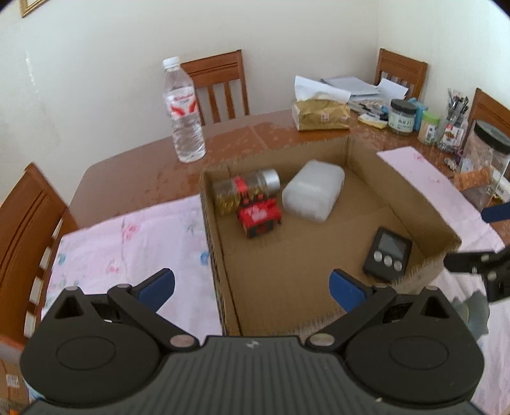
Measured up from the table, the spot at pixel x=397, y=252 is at 0.03 metres.
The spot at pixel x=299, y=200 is 0.04 metres above the table.
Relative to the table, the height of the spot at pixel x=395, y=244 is 0.03 metres.
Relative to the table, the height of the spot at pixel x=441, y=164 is 0.00 metres.
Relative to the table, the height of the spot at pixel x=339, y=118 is 0.03 metres.
